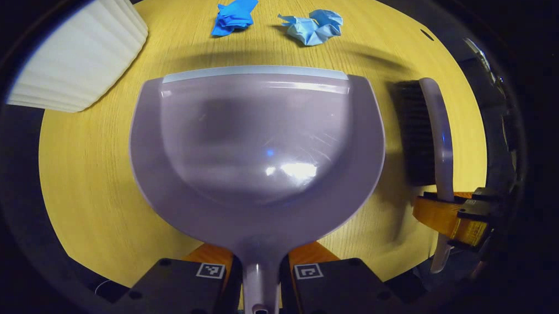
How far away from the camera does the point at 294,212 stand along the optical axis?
132mm

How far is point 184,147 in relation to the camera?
0.457 feet

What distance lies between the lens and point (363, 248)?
6.63 inches

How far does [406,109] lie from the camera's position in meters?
0.184

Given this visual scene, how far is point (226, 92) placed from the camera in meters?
0.143

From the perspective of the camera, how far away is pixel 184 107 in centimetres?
13.9

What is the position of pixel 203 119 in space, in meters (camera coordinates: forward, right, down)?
(0.143, -0.067, -0.039)

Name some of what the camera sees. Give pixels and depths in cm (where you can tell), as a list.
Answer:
- dustpan (257, 154): 14.9 cm
- pale blue crumpled scrap (313, 26)
- yellow wood-grain bench (84, 182)
- deep blue crumpled scrap (234, 15)

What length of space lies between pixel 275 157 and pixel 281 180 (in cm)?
2.3

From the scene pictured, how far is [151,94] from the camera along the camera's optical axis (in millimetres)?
123

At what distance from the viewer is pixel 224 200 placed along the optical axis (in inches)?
5.46

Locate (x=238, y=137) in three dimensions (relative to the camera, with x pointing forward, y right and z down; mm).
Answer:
(148, -35, -19)

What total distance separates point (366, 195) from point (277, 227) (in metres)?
0.072

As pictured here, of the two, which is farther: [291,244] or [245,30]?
[245,30]

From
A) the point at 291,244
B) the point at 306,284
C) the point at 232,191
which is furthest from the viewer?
the point at 232,191

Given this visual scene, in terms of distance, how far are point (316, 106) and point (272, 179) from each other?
86 millimetres

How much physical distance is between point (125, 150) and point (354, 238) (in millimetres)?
273

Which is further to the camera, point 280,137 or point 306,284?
point 280,137
